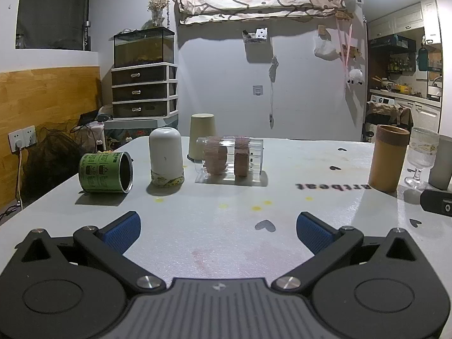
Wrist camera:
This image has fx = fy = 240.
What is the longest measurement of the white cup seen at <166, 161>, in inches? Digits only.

4.3

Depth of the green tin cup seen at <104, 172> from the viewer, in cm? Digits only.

36.4

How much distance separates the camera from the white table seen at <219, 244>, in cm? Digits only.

27.6

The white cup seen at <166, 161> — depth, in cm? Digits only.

41.6

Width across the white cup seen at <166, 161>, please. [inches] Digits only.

2.4

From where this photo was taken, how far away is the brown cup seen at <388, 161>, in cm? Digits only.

35.7

